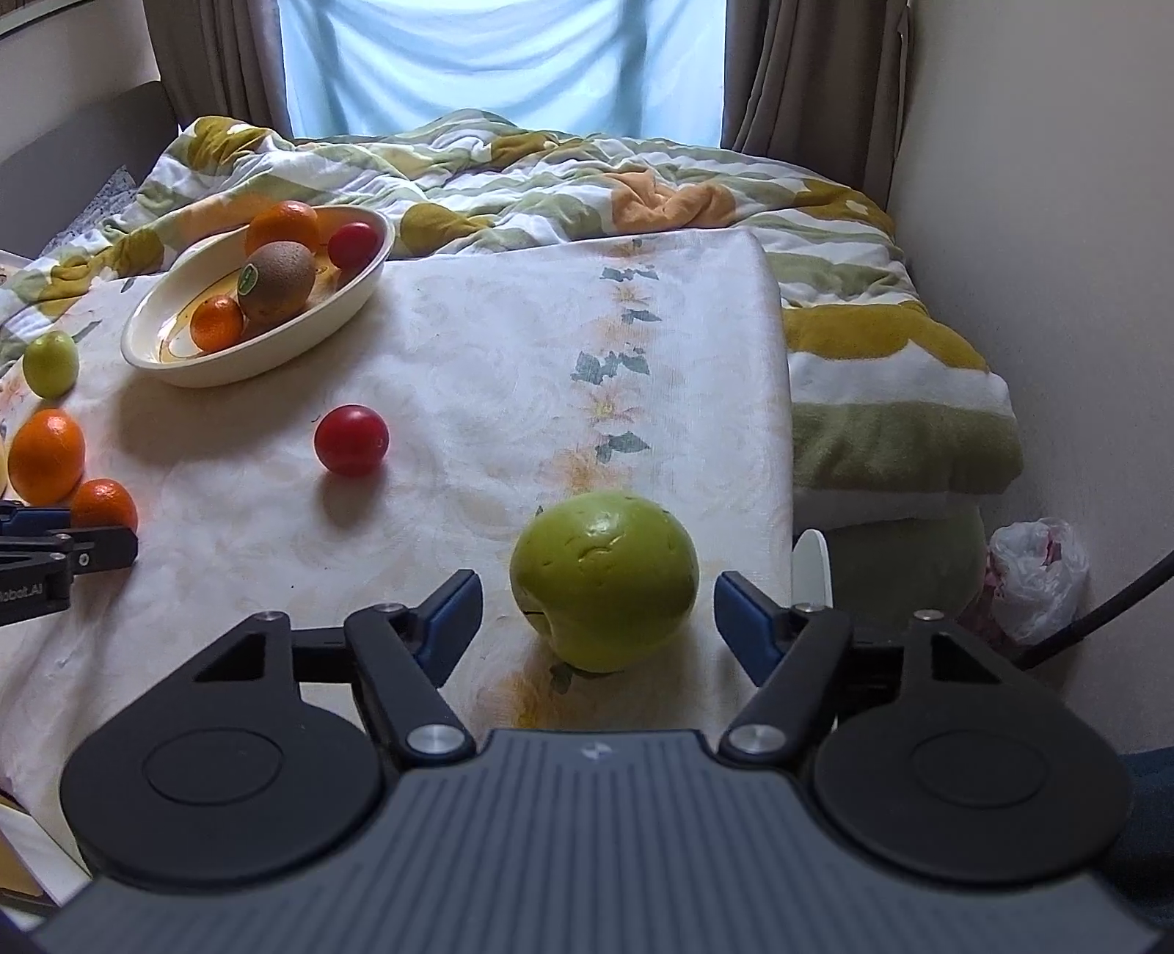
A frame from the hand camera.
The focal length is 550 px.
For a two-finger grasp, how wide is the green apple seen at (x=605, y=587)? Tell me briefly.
The green apple seen at (x=605, y=587) is approximately 4.5 centimeters in width.
